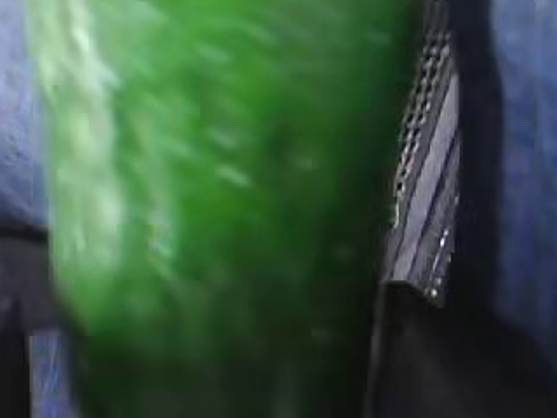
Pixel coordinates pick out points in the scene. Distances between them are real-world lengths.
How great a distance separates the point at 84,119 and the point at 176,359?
30 mm

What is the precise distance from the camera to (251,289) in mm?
98

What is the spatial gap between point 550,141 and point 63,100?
5.3cm

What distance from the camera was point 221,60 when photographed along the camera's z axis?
0.09m

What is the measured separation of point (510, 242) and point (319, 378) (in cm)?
2.8

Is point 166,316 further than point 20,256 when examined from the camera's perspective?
No

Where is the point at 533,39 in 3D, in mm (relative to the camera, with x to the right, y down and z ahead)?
(26, -17, 89)

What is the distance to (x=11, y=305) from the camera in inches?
4.35

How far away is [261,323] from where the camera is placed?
0.327 feet

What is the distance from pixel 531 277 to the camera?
0.10m

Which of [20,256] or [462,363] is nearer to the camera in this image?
[462,363]

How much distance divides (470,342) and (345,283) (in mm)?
16

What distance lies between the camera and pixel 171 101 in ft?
0.29

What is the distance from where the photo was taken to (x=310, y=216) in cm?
9.7

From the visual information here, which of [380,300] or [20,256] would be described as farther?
[20,256]

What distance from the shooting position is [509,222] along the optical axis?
100 millimetres

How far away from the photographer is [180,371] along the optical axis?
0.330 ft

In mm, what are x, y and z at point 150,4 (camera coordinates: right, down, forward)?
(-13, -21, 86)

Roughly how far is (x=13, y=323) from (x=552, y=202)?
66mm

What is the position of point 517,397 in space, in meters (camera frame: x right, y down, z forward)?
(0.024, 0.019, 0.092)
